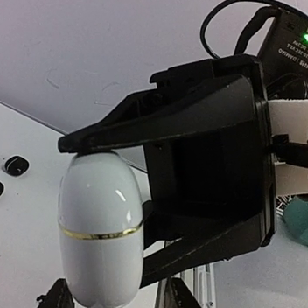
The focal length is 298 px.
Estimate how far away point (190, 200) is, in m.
0.15
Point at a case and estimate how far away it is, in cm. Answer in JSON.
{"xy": [102, 230], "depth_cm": 7.0}
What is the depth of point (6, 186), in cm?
57.3
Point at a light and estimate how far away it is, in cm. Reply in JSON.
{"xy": [307, 37], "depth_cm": 16.2}
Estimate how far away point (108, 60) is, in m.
0.80
